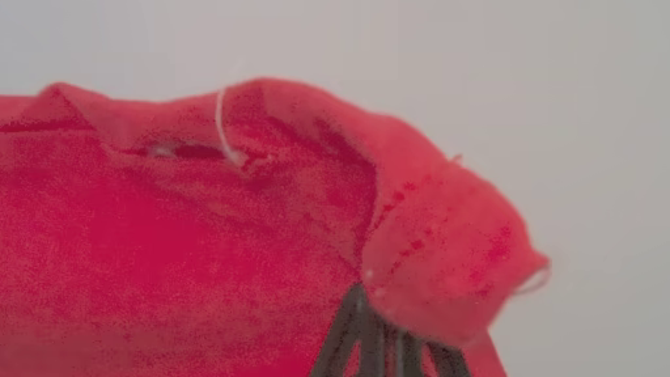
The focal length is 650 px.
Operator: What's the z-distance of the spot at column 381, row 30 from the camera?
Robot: 42.3 cm.
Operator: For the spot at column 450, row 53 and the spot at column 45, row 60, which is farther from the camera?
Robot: The spot at column 45, row 60.
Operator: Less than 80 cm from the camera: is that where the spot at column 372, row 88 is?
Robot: Yes.
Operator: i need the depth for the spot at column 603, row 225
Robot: 40.7 cm.
